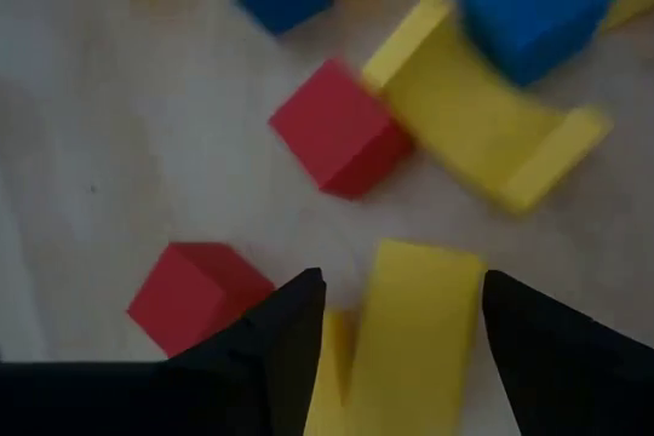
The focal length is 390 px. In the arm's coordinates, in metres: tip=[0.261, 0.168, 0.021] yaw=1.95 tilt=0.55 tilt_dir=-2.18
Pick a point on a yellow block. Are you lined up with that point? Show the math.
Yellow block: at (411, 327)
Going straight down, the gripper lands at: (403, 285)
Offset right in the image ≈ 0.004 m
Offset up in the image ≈ -0.010 m
Image right, in the arm's axes = (cos(yaw), sin(yaw)) = (cos(1.95), sin(1.95)) = (-0.370, 0.929)
Image up, in the arm's axes = (-sin(yaw), cos(yaw)) = (-0.929, -0.370)
Move = offset right × image right + offset up × image up = 0.004 × (-0.370, 0.929) + (-0.010) × (-0.929, -0.370) = (0.008, 0.007) m
Target = tip + move = (0.261, 0.168) + (0.008, 0.007) = (0.269, 0.175) m
Length of the move = √(0.008² + 0.007²) = 0.011 m
Lined up (within 0.02 m)? 0.011 < 0.02, so yes
